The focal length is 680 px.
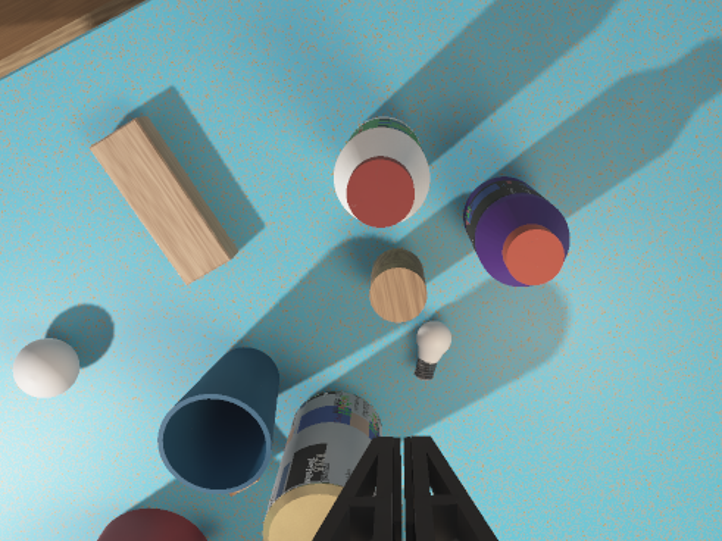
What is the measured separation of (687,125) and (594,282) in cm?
11.8

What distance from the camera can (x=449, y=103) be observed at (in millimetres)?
429

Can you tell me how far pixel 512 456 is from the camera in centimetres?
49.7

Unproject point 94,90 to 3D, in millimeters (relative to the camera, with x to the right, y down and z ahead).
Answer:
(-166, -113, 437)

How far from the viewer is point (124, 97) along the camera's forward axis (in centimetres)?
43.8

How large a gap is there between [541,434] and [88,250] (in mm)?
343

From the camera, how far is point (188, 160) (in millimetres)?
447

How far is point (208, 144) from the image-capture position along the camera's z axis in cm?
44.3

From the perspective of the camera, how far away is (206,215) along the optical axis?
1.448 ft

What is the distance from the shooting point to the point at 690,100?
1.383 feet

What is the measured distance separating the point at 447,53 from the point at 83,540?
1.466ft

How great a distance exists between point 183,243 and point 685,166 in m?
0.329

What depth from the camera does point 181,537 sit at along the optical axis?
0.504 m

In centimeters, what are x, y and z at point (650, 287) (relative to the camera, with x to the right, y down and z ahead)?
(20.0, 1.2, 45.7)
